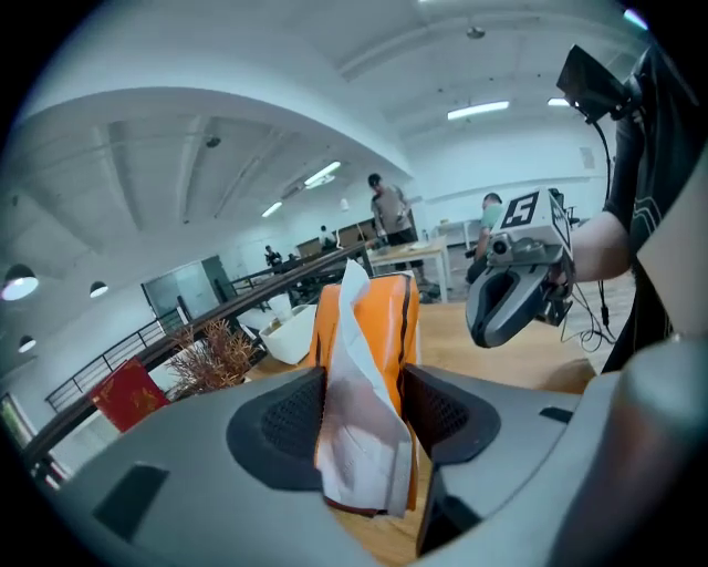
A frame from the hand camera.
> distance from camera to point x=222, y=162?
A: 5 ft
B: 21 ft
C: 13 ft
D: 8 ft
D
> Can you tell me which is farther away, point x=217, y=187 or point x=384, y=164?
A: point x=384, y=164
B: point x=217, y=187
B
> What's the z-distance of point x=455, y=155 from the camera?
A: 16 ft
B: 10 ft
B
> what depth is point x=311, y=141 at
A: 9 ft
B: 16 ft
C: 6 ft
A
